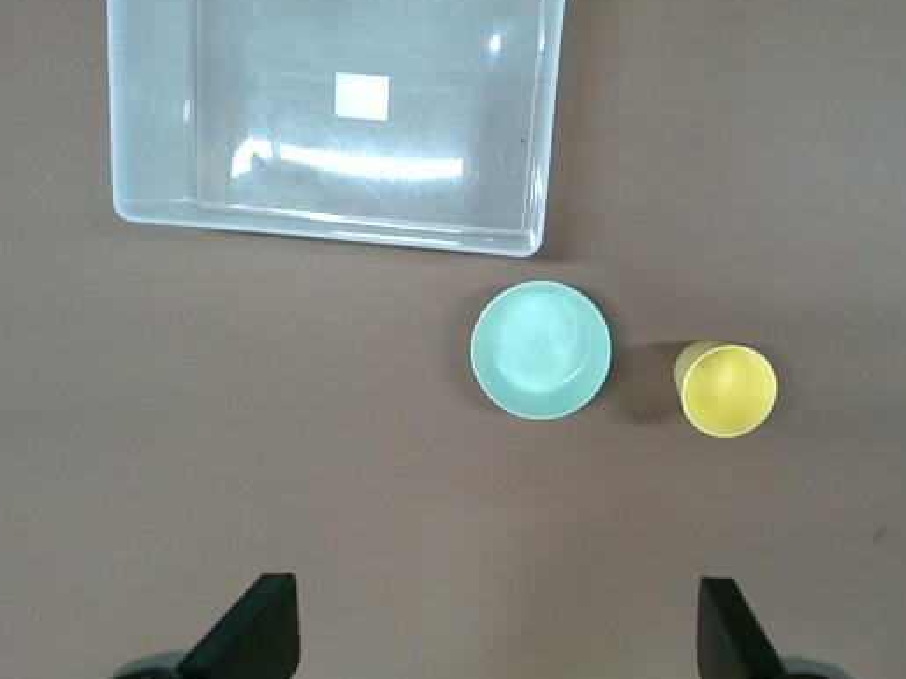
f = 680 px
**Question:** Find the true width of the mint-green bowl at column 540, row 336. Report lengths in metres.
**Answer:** 0.124

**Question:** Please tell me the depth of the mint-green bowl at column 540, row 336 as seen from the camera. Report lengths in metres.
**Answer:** 0.621

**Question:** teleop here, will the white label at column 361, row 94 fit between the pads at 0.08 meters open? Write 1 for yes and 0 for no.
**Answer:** 1

